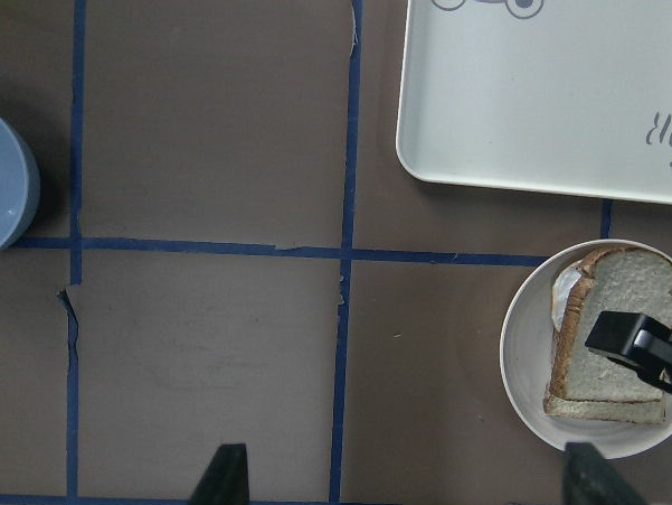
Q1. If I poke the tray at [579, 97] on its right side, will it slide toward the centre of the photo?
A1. yes

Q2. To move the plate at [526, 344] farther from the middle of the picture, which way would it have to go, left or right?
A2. right

